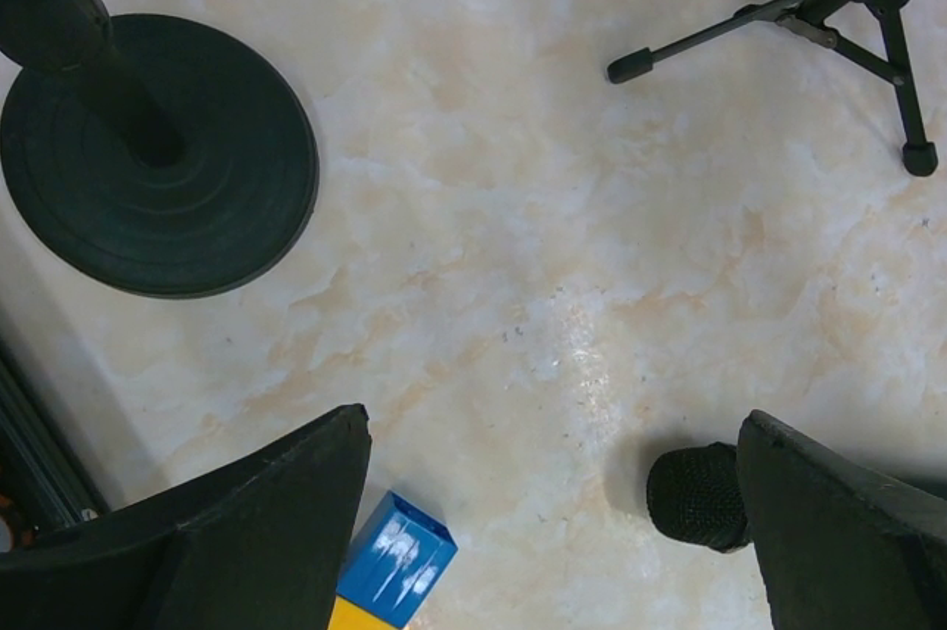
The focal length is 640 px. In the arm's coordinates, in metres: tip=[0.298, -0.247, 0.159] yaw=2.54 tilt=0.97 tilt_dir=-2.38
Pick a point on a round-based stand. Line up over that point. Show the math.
Round-based stand: pixel (178, 230)
Going straight down, the gripper lands at: (452, 408)
Gap right in the picture ~ -0.108 m
Gap up in the picture ~ 0.068 m
Picture right, in the arm's axes = (cos(yaw), sin(yaw)) = (cos(2.54), sin(2.54)) = (-0.824, 0.566)
Picture up, in the arm's axes = (-sin(yaw), cos(yaw)) = (-0.566, -0.824)
Move = gap right * picture right + gap up * picture up = -0.108 * (-0.824, 0.566) + 0.068 * (-0.566, -0.824) = (0.051, -0.117) m
New position = tip + move = (0.298, -0.247) + (0.051, -0.117) = (0.349, -0.364) m
Length of the move = sqrt(0.051**2 + (-0.117)**2) = 0.128 m
Lined up already (within 0.02 m)? 0.128 >= 0.02, so no
